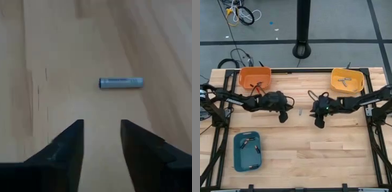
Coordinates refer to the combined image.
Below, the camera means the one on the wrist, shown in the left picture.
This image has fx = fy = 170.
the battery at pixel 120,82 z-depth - 175 millimetres
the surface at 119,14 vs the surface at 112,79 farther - The surface at 119,14
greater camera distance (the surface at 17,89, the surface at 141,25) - The surface at 141,25
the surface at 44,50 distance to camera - 204 millimetres
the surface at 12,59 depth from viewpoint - 200 millimetres
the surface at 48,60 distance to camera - 197 millimetres
